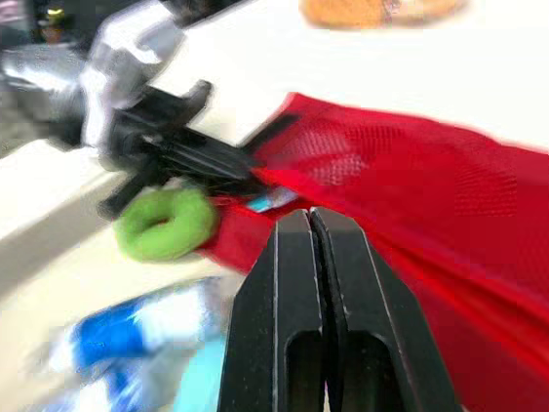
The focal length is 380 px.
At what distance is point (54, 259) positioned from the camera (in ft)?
0.953

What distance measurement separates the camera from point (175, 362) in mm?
198

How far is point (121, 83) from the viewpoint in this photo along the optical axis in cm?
20.8

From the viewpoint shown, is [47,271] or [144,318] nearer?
[144,318]

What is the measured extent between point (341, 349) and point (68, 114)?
0.777 ft

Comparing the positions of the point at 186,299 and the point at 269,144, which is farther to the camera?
the point at 269,144

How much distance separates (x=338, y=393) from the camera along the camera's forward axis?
6.2 centimetres

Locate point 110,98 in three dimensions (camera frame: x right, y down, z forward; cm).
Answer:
(-9.3, -6.1, 21.3)

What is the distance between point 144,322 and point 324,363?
0.510ft

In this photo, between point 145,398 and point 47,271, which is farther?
point 47,271

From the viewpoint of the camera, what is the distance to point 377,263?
69 mm

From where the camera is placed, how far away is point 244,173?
0.237 meters

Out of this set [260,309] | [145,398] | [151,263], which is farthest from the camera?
[151,263]

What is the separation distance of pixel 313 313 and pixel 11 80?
9.87 inches

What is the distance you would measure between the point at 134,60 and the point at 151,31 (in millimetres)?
17

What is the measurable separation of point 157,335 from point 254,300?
14.7cm

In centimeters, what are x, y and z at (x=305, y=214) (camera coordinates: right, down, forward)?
(0.7, 0.2, 8.7)

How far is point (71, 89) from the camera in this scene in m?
0.227

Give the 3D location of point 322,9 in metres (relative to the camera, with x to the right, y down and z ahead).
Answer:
(0.066, -0.273, 0.525)

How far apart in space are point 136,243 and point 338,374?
213mm

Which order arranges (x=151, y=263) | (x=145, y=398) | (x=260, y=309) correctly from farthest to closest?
(x=151, y=263) > (x=145, y=398) > (x=260, y=309)

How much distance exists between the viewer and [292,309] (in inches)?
2.40

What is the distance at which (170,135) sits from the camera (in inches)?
9.27
